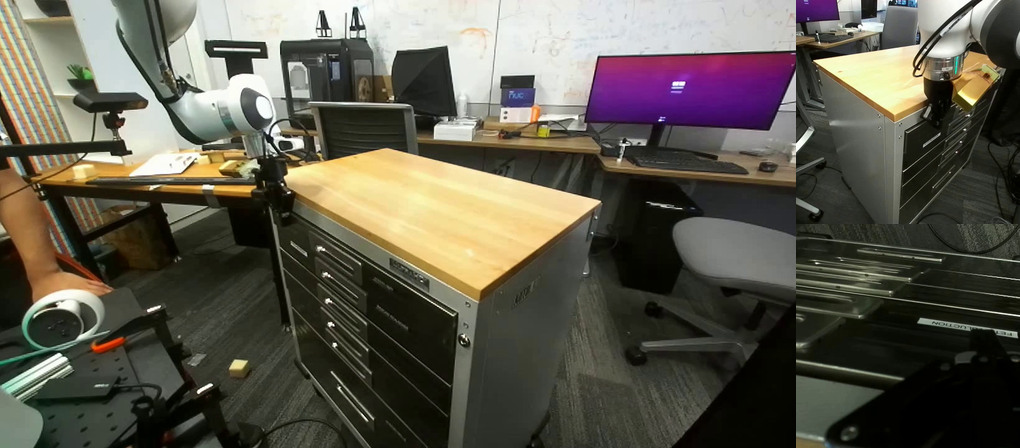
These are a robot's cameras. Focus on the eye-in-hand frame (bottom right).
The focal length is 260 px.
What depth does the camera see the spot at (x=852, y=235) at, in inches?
About 38.9in from the camera.
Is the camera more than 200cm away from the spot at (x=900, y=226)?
Nope
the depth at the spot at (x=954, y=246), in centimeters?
Around 89.8cm.
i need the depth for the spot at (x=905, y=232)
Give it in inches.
36.3in or so.
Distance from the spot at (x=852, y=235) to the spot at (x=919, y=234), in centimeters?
Approximately 25.1cm.
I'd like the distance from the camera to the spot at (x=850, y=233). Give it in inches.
I'd say 39.0in.
